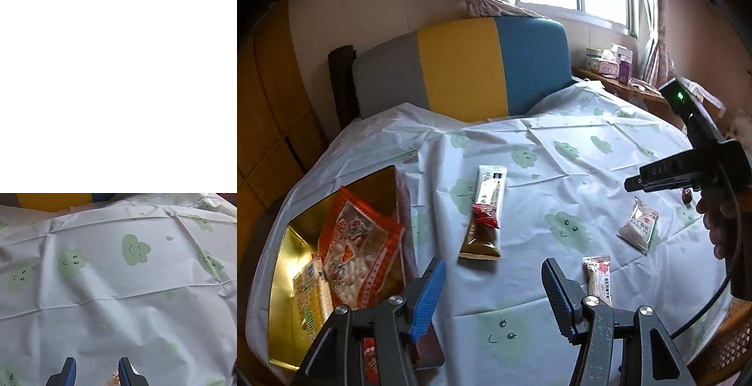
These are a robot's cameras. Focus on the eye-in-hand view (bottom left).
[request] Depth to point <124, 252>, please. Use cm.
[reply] 23.9
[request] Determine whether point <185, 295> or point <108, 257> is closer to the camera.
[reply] point <185, 295>
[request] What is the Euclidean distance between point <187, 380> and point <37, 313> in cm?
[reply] 19.5
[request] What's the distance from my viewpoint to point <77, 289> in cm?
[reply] 20.3
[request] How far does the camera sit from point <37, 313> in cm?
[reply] 18.3
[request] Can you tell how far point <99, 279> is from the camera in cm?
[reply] 21.0
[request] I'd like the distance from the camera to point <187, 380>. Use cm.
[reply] 13.5
